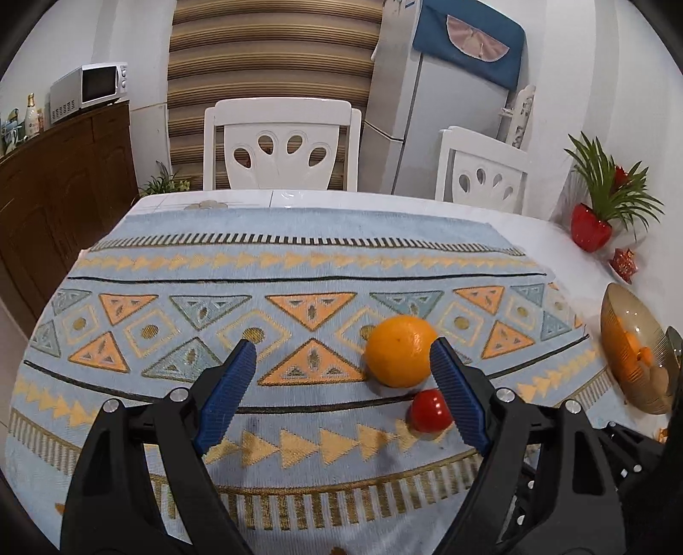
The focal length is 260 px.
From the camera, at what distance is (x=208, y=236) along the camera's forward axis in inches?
11.64

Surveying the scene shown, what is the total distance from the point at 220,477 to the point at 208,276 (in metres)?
0.192

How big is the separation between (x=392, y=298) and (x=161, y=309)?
0.748 ft

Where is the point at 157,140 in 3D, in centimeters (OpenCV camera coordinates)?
(-121.8, -88.2, 126.9)

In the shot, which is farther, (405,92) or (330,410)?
(405,92)

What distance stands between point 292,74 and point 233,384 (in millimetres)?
1689

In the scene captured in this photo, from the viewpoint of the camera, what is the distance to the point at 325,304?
0.243 meters

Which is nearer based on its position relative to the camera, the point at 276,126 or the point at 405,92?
the point at 276,126

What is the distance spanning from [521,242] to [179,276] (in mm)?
590

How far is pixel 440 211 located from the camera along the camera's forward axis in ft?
1.581

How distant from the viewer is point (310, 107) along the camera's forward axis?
510 mm

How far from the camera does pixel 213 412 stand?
0.071 m

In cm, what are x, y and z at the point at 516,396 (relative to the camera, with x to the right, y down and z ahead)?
(6.0, 4.2, 6.8)

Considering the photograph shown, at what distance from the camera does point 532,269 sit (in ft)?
1.127

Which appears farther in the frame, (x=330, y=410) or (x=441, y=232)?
(x=441, y=232)

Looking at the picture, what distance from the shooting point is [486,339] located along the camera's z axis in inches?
9.26

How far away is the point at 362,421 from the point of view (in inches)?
6.56

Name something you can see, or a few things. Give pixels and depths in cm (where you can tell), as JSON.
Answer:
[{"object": "wooden sideboard", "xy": [56, 184]}, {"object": "fridge", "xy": [444, 94], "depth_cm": 84.6}, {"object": "small red tomato", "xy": [429, 411], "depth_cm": 15.2}, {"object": "patterned tablecloth", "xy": [299, 265], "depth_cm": 27.6}, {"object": "tan glass bowl", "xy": [632, 350]}, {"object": "red-potted plant", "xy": [591, 226]}]
